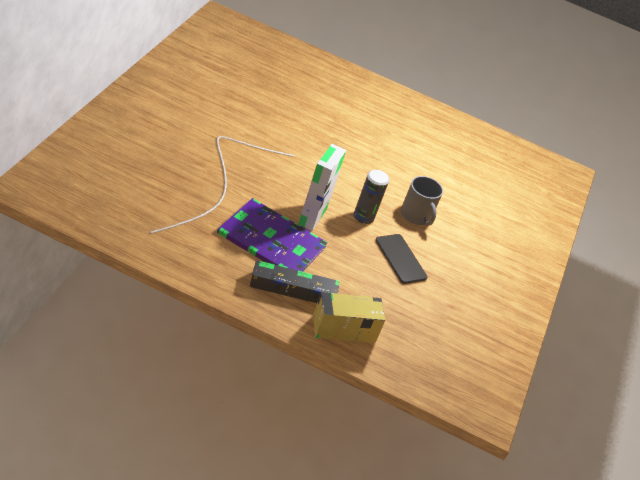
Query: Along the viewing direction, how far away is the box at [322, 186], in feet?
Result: 6.9
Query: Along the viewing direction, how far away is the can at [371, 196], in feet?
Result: 7.2
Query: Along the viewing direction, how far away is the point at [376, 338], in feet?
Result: 6.5
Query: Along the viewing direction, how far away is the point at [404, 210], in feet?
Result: 7.5
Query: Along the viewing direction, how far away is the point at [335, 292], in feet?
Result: 6.6
